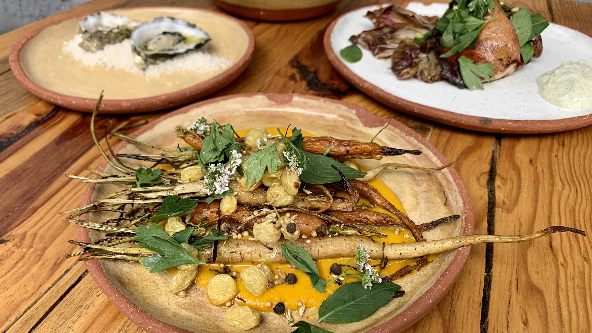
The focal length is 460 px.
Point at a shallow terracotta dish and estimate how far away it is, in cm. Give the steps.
Location: (122, 83)
Edge pixels: (14, 75), (252, 55)
Span in pixels = √((252 - 14)² + (75 - 55)²) = 239 px
Real span ≈ 21.0 cm
Distance = focal length × real span / span in pixels = 460 × 21.0 / 239 = 40.4 cm
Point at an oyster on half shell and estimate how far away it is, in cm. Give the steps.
Location: (165, 40)
Edge pixels: (131, 48), (205, 31)
Span in pixels = √((205 - 131)² + (48 - 31)²) = 76 px
Real span ≈ 7.3 cm
Distance = focal length × real span / span in pixels = 460 × 7.3 / 76 = 44.2 cm
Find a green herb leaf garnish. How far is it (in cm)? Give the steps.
Location: (356, 301)
Edge pixels: (318, 314), (400, 287)
Span in pixels = √((400 - 318)² + (314 - 287)²) = 86 px
Real span ≈ 4.4 cm
Distance = focal length × real span / span in pixels = 460 × 4.4 / 86 = 23.5 cm
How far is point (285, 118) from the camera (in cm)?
34.5
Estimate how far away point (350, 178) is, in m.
0.284
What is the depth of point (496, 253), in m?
0.274
